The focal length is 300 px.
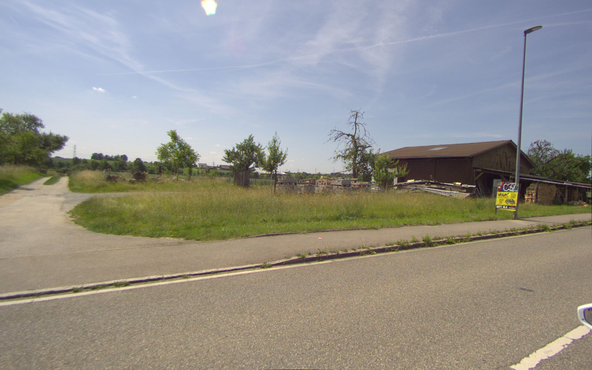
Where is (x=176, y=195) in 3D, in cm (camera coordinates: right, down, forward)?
(-480, 32, 1199)

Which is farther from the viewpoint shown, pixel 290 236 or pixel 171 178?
pixel 171 178

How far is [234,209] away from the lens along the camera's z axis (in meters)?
9.06

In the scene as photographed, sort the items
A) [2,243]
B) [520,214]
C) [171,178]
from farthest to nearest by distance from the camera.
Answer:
[171,178] > [520,214] > [2,243]

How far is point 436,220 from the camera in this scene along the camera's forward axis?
10874 mm

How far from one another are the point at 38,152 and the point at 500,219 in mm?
53714

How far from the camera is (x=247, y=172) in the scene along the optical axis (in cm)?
2904

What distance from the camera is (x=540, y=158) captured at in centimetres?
4876

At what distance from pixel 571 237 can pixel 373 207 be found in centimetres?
604

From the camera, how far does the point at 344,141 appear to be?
88.6 feet

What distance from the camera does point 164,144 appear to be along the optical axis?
1270 inches

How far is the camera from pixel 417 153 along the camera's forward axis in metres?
35.4

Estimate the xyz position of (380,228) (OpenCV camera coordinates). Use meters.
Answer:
(2.37, 1.16, 8.81)

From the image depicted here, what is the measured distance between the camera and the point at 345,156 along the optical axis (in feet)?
88.3

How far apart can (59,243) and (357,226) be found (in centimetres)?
713

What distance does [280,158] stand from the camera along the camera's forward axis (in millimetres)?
16974

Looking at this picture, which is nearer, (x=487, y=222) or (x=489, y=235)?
(x=489, y=235)

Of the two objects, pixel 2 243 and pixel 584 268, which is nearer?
pixel 584 268

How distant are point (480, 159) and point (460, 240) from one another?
29707mm

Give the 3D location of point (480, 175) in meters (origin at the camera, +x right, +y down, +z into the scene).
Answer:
(20.15, -1.21, 33.52)

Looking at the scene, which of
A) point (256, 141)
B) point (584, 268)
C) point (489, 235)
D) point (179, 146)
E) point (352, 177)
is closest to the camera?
point (584, 268)

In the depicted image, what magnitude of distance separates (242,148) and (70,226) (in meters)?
20.6

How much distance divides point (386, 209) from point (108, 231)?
9.17 meters
